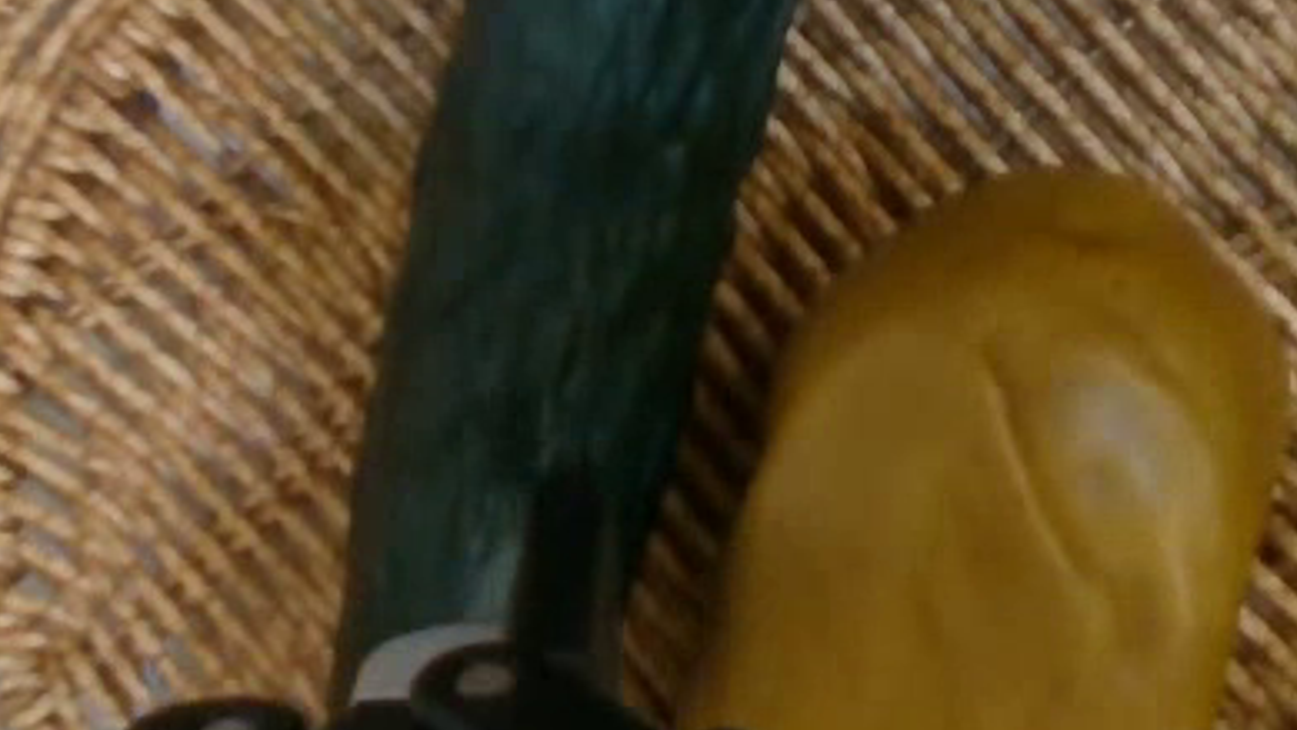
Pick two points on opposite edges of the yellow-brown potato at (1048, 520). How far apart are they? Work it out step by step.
Real size ≈ 4.6 cm
Opposite edges: (766, 441), (1247, 577)
Size in the image = √((1247 - 766)² + (577 - 441)²) = 500 px
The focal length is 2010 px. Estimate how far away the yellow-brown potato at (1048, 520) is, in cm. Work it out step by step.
Depth = focal length × real size / size in the image = 2010 × 4.6 / 500 = 18.5 cm
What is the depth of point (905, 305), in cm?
19.3
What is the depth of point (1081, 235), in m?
0.197
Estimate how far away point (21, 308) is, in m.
0.262
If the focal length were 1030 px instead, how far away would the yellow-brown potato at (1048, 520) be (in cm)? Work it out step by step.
Depth = focal length × real size / size in the image = 1030 × 4.6 / 500 = 9.5 cm
